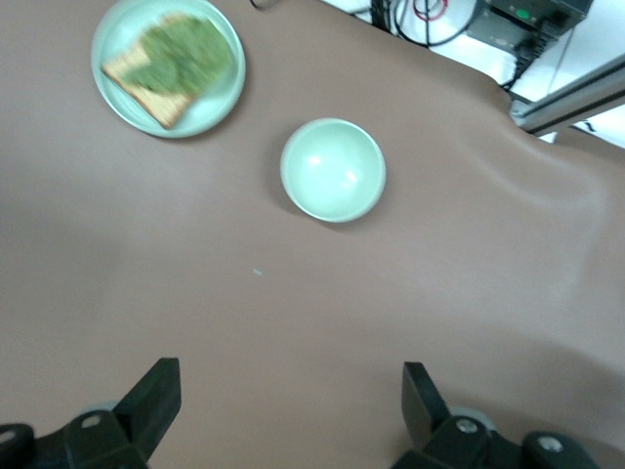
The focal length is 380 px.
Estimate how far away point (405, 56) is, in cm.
56.5
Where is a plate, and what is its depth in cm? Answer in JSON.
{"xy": [129, 19], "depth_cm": 51.8}
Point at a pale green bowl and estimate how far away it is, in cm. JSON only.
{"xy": [333, 170], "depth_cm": 53.7}
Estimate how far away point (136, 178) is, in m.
0.531
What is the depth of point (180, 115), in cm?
52.6
